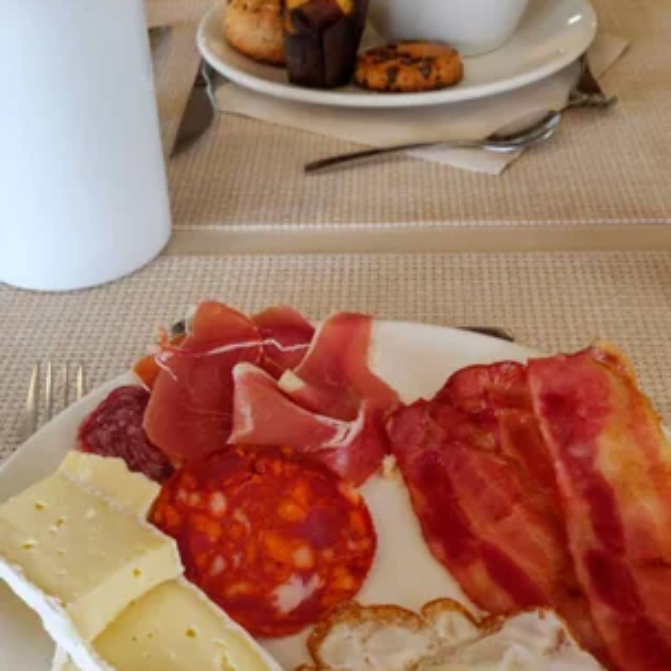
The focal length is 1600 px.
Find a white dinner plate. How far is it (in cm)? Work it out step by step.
Pixel: (480, 80)
Endpoints: (219, 71), (590, 40)
Size in pixels = sqrt((590 - 219)^2 + (71 - 40)^2) = 372 px
Real size: about 19.8 cm
Depth = focal length * real size / size in pixels = 1600 * 19.8 / 372 = 85.2 cm
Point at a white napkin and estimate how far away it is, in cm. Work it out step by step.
Pixel: (424, 120)
Endpoints: (221, 111), (623, 49)
Size in pixels = sqrt((623 - 221)^2 + (111 - 49)^2) = 407 px
Real size: about 21.0 cm
Depth = focal length * real size / size in pixels = 1600 * 21.0 / 407 = 82.6 cm
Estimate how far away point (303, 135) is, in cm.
82.7
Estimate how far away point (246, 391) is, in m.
0.60
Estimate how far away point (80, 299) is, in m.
0.71
